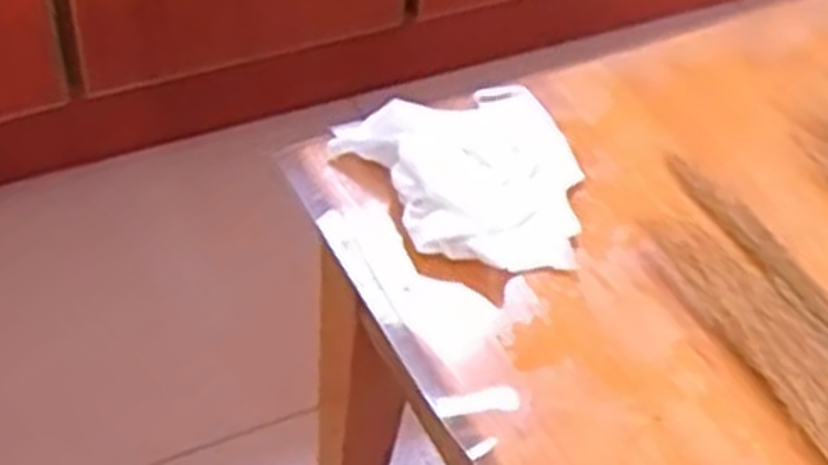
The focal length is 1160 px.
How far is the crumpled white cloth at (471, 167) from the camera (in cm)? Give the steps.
Edge pixels: (329, 153), (573, 153)
Real size ~ 15.3 cm
Size in pixels = 573 - 329 = 244 px
Distance = focal length * real size / size in pixels = 1160 * 15.3 / 244 = 72.7 cm
